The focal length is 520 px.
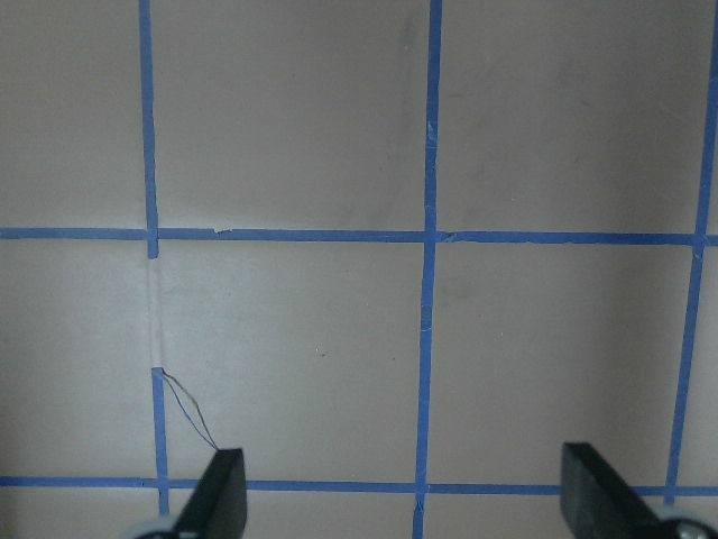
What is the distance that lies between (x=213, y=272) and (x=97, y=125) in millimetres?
160

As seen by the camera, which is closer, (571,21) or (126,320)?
(571,21)

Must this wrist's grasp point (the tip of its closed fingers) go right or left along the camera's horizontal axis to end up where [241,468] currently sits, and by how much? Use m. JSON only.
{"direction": "left", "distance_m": 0.044}

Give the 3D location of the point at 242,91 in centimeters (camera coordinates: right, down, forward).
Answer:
(-10.1, -15.1, 44.4)

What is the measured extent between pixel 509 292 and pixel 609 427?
0.162 meters

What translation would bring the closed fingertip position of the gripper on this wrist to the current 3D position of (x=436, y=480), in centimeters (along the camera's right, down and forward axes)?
(6.0, 14.2, 33.6)

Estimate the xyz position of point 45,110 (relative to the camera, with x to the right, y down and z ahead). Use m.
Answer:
(-0.272, -0.137, 0.448)

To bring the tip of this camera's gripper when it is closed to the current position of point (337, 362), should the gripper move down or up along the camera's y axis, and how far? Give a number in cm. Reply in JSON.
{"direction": "down", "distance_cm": 2.7}

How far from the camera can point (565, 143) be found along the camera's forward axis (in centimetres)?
44.8

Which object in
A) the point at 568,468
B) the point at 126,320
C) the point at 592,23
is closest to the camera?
the point at 568,468

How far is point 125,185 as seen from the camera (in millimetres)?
457

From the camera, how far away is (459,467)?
0.494 m

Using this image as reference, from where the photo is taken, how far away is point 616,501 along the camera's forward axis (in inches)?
4.49

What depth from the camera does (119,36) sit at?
17.25 inches

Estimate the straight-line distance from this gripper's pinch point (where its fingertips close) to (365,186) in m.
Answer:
0.322

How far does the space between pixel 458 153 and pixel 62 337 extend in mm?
394

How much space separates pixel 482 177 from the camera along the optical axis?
1.487ft

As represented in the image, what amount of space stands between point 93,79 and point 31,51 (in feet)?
0.187

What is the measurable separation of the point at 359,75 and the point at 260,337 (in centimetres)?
24.5

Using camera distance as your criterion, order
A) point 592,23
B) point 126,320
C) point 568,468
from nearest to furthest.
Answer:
point 568,468 < point 592,23 < point 126,320

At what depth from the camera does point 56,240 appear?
1.524ft

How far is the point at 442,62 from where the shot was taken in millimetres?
439

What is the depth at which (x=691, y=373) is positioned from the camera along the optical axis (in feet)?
1.568

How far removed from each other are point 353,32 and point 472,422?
1.189ft

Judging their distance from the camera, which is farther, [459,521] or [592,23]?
[459,521]

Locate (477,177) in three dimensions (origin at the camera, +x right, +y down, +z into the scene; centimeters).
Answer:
(10.1, -7.9, 45.3)

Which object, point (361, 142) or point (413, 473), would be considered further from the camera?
point (413, 473)
